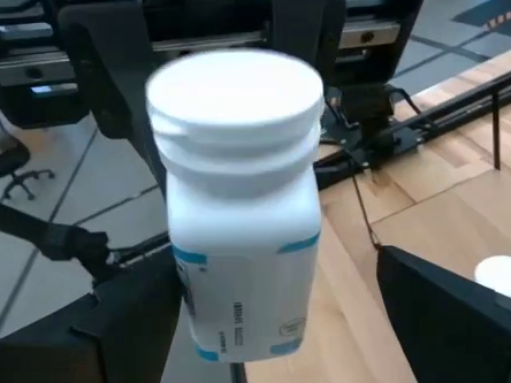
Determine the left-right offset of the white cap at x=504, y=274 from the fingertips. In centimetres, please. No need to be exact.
Something like 20 centimetres right.
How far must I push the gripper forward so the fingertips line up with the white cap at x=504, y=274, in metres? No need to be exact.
0.17 metres ahead.
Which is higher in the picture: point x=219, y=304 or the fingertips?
The fingertips are higher in the picture.
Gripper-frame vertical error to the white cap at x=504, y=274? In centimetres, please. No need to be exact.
You'd move 11 centimetres down.
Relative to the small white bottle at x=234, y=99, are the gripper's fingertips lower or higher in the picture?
In the picture, the gripper's fingertips appear lower than the small white bottle at x=234, y=99.
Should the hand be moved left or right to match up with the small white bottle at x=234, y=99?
Left for the small white bottle at x=234, y=99.
